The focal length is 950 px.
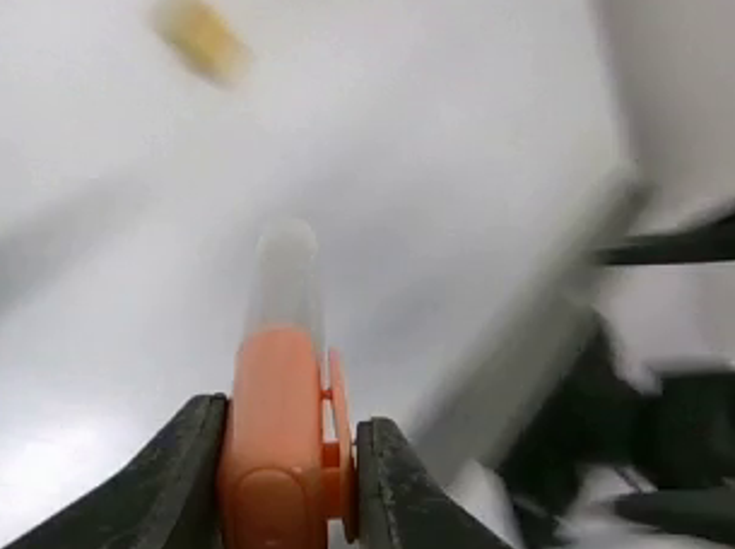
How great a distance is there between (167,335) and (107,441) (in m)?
0.053

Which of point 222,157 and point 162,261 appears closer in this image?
point 162,261

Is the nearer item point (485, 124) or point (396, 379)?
point (396, 379)

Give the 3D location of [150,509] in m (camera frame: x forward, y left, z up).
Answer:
(0.097, 0.023, -0.025)

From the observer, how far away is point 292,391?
0.464ft

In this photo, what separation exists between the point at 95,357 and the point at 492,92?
0.346m

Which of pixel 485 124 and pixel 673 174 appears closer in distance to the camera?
pixel 485 124

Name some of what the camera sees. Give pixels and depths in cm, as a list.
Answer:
- orange-capped tube (273,473): 12.3 cm

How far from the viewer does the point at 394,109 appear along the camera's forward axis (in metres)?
0.538

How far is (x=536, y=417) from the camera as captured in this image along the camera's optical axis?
644 mm

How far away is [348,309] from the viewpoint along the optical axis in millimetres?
498

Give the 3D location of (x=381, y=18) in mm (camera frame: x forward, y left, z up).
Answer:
(535, -8, 142)

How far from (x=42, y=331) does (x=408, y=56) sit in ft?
0.938

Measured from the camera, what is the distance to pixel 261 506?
0.404 feet

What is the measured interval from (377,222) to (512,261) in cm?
14.3

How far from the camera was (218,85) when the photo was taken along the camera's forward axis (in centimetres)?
43.6

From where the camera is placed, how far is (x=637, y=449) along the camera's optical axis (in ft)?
2.132

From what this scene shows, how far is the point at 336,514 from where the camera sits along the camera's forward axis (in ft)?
0.424
